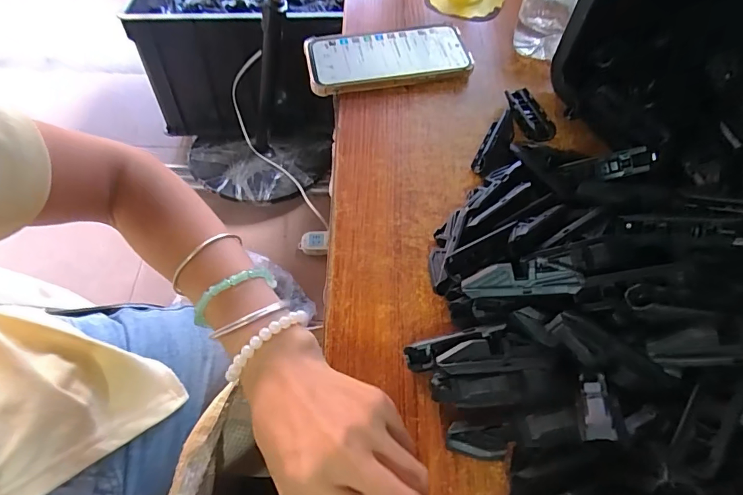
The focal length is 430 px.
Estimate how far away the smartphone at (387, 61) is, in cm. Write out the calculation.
Opposite edges: (307, 69), (466, 48)
Physical span across the line of sight ~ 16.9 cm
Apparent span = sqrt((466 - 307)**2 + (69 - 48)**2) = 160 px
Distance from the camera = focal length * physical span / apparent span = 430 * 16.9 / 160 = 45.4 cm
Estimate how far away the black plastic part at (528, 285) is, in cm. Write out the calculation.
Opposite edges: (461, 283), (584, 277)
Physical span across the line of sight ~ 8.0 cm
Apparent span = sqrt((584 - 461)**2 + (283 - 277)**2) = 123 px
Distance from the camera = focal length * physical span / apparent span = 430 * 8.0 / 123 = 28.0 cm
